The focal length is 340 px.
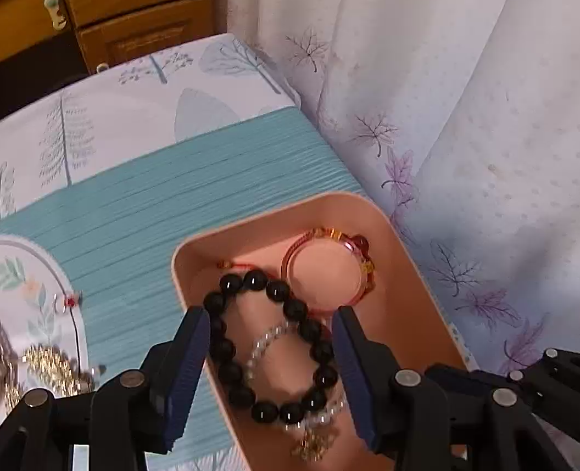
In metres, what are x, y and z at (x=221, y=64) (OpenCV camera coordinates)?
(-0.073, -0.185, 0.327)

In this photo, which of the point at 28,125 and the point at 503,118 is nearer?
the point at 503,118

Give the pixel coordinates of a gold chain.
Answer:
(53,363)

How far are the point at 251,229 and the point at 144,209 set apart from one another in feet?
0.318

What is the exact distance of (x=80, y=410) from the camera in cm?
6.4

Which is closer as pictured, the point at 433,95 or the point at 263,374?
the point at 263,374

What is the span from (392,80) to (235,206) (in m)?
0.282

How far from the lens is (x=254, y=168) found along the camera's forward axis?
0.878ft

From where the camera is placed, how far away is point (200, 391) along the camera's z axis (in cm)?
18.9

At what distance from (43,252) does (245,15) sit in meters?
0.590

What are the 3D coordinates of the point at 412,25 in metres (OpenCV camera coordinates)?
(0.138, -0.229, 0.302)

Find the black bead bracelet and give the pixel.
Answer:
(275,349)

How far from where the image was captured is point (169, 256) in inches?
8.93

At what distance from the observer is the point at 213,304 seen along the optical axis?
201 mm

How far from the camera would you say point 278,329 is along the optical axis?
0.681 feet

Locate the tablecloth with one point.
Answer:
[127,218]

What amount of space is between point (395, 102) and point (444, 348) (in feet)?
1.154

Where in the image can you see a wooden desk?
(23, 20)

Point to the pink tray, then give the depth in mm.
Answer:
(424, 295), 186 mm

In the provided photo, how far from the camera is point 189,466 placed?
0.165m

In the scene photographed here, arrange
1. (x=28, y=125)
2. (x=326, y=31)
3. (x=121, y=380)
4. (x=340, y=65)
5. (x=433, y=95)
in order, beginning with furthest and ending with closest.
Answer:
(x=326, y=31) → (x=340, y=65) → (x=433, y=95) → (x=28, y=125) → (x=121, y=380)

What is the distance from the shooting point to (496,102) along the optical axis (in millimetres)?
217
